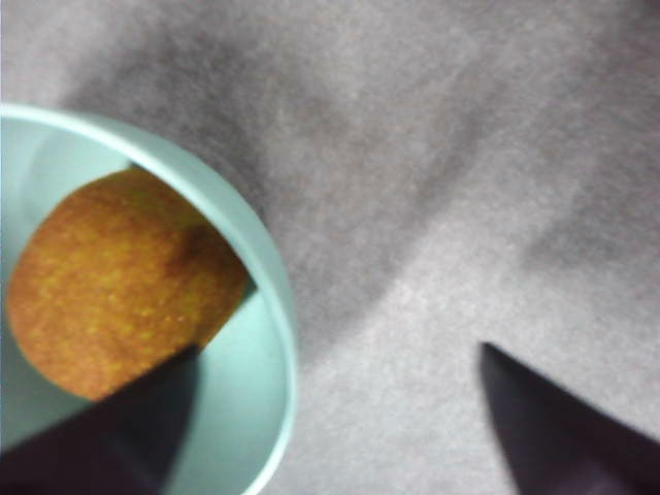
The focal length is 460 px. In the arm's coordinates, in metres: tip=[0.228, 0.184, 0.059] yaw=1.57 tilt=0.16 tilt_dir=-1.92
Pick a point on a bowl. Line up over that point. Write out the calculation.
Bowl: pixel (56, 150)
Spot straight below the gripper: (356, 300)
Offset right in the image ≈ -0.087 m
Offset up in the image ≈ 0.049 m
Image right, in the arm's axes = (cos(yaw), sin(yaw)) = (cos(1.57), sin(1.57)) = (0.001, 1.000)
Image up, in the arm's axes = (-sin(yaw), cos(yaw)) = (-1.000, 0.001)
Move = offset right · image right + offset up · image up = -0.087 · (0.001, 1.000) + 0.049 · (-1.000, 0.001) = (-0.049, -0.087) m
Goal = tip + move = (0.228, 0.184) + (-0.049, -0.087) = (0.179, 0.097) m
Distance to move = √((-0.049)² + (-0.087)²) = 0.100 m
Lined up already (within 0.02 m)? 0.100 ≥ 0.02, so no
